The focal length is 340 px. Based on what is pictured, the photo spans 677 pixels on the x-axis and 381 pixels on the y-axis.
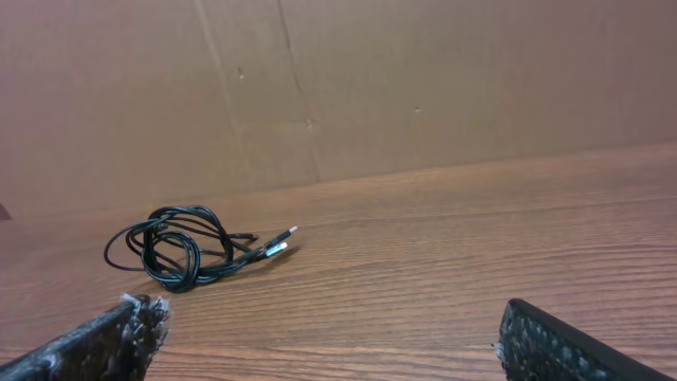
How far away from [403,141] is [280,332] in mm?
387

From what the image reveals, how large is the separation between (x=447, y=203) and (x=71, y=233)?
733 millimetres

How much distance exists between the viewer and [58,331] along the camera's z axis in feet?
1.360

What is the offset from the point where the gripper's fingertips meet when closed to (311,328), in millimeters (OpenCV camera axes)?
(-24, 102, 242)

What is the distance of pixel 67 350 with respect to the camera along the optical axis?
63 millimetres

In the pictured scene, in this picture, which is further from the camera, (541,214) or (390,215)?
(390,215)

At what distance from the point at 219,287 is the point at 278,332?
0.126 meters

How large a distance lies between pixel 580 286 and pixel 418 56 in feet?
1.268

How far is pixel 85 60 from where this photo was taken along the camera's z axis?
2.104 feet

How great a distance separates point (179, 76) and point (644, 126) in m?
0.776

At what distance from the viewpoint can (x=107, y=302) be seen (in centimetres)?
44.8

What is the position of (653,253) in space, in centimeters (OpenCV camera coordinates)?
(30.9, 6.3, 33.1)

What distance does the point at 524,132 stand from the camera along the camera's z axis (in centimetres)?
56.1

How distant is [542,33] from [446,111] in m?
0.170

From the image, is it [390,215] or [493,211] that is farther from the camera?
[390,215]

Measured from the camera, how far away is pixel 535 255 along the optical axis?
0.363 m

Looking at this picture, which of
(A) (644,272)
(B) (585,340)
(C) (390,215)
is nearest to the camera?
(B) (585,340)

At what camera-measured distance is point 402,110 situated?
580mm

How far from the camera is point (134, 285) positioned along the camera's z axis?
18.54 inches

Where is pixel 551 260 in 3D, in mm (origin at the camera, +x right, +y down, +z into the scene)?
(222, 74, 350)

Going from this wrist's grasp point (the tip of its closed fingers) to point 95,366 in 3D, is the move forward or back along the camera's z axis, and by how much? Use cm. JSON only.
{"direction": "back", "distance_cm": 2.8}

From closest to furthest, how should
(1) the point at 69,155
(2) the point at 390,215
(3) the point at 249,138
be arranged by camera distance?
1. (2) the point at 390,215
2. (3) the point at 249,138
3. (1) the point at 69,155

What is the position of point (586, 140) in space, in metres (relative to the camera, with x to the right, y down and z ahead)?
(0.404, -0.078, 0.549)

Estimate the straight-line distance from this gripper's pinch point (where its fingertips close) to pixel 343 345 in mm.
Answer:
241

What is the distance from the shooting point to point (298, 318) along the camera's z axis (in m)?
0.353

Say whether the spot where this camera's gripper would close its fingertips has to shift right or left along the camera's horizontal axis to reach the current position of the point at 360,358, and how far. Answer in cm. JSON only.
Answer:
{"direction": "right", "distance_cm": 2.1}
